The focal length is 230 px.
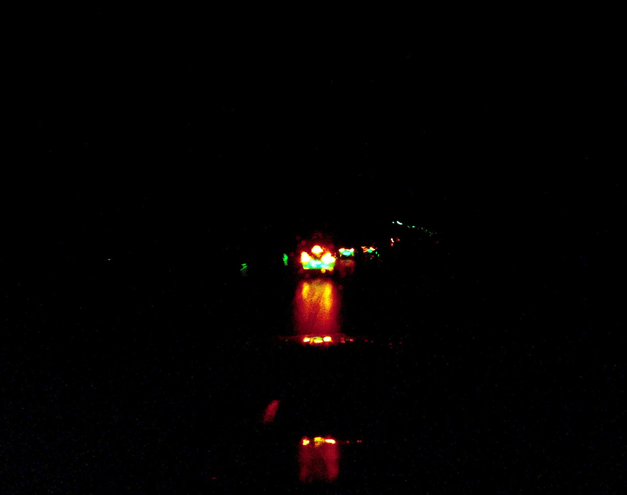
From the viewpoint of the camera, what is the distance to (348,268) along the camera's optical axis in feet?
51.8

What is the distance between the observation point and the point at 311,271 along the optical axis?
469 inches

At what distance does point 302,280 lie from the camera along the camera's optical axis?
38.1 ft

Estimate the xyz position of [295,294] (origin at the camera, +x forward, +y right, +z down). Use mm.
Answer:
(7493, -709, 1519)

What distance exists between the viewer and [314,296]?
284 inches

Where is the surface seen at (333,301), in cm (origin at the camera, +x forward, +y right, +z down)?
(669, 44, 155)

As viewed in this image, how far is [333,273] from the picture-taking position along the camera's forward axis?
1256cm

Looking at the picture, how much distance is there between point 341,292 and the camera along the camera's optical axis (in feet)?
25.4

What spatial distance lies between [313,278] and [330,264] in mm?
1264

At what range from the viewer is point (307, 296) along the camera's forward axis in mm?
7131

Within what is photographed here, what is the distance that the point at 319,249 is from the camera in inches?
483

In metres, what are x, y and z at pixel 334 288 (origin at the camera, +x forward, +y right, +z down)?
(8.52, 0.61, 1.52)

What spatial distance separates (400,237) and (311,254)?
408 inches

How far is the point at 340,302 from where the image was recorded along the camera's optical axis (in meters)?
6.32
